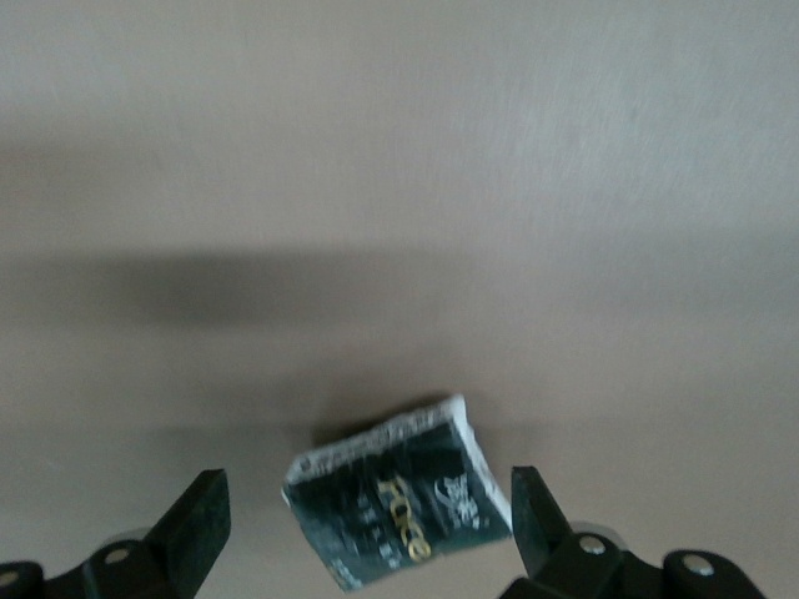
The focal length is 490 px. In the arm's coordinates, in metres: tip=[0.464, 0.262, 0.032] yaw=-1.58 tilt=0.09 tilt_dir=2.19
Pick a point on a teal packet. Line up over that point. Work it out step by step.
Teal packet: pixel (383, 499)
Where the gripper would land: (373, 467)
Offset right in the picture ≈ 0.003 m
Offset up in the picture ≈ -0.012 m
Picture right, in the arm's axes = (cos(yaw), sin(yaw)) = (cos(-1.58), sin(-1.58)) = (-0.009, -1.000)
Picture up, in the arm's axes = (-sin(yaw), cos(yaw)) = (1.000, -0.009)
Move = offset right * picture right + offset up * picture up = 0.003 * (-0.009, -1.000) + (-0.012) * (1.000, -0.009) = (-0.012, -0.003) m
Target = tip + move = (0.464, 0.262) + (-0.012, -0.003) = (0.452, 0.259) m
Distance to move = sqrt((-0.012)^2 + (-0.003)^2) = 0.012 m
Lined up before the move (within 0.02 m)? 0.012 < 0.02, so yes
